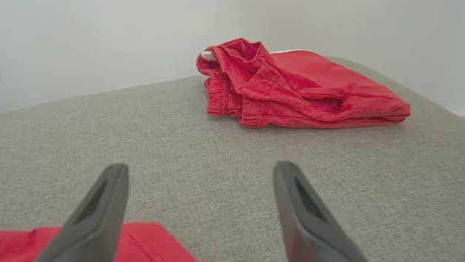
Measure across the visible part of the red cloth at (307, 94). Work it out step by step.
True size ≈ 17.8 cm
Edges: (208, 76), (409, 113)
Apparent size = √((409 − 208)² + (113 − 76)²) = 204 px
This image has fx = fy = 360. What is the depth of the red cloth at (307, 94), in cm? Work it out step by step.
Depth = focal length × true size ÷ apparent size = 360 × 17.8 ÷ 204 = 31.4 cm
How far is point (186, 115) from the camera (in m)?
0.35
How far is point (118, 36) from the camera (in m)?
0.56
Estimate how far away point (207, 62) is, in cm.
38.4
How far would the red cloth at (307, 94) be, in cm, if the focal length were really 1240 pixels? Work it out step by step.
Depth = focal length × true size ÷ apparent size = 1240 × 17.8 ÷ 204 = 108.2 cm
